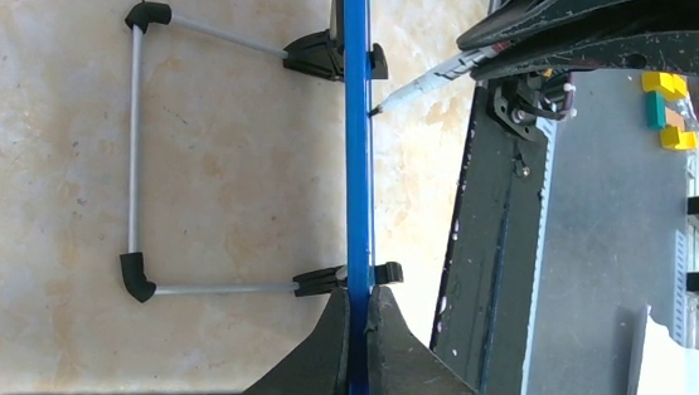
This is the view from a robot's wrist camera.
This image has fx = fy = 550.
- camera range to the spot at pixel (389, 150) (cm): 41.4
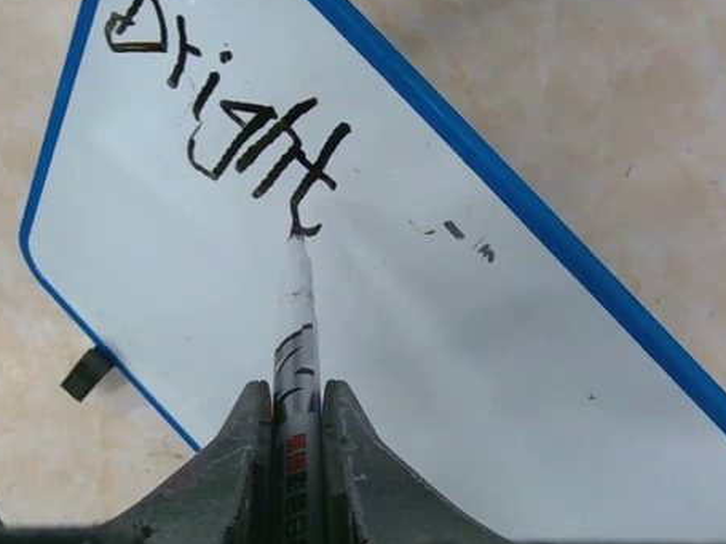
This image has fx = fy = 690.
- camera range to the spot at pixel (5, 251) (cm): 33.7
